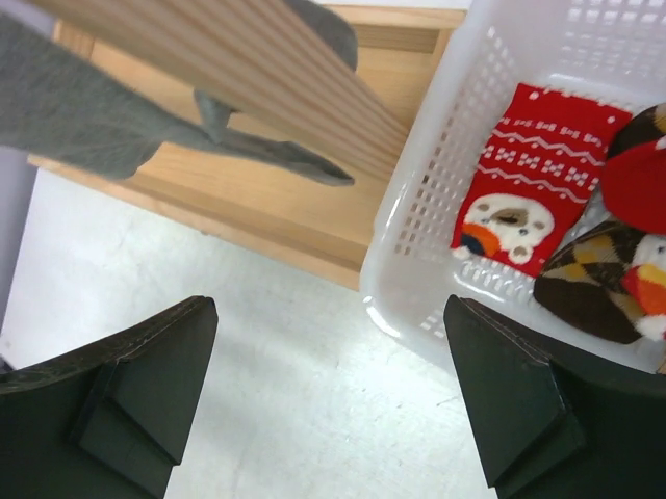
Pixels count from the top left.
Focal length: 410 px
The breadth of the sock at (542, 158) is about 0.080 meters.
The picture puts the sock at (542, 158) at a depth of 0.289 meters.
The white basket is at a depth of 0.280 meters.
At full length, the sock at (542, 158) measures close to 0.130 meters.
